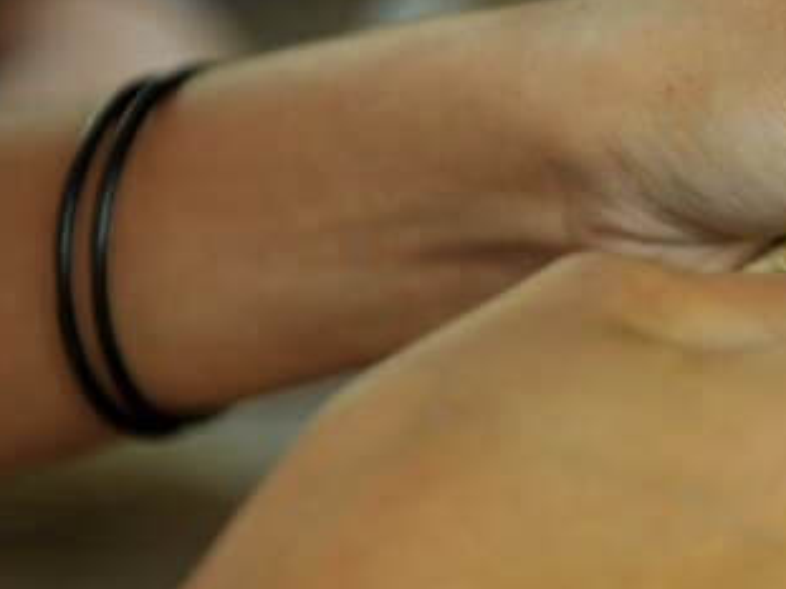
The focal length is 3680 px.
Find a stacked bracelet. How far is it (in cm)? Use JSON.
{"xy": [112, 367], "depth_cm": 62.6}
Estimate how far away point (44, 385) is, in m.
0.631
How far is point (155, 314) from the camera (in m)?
0.623
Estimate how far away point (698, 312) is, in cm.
49.0
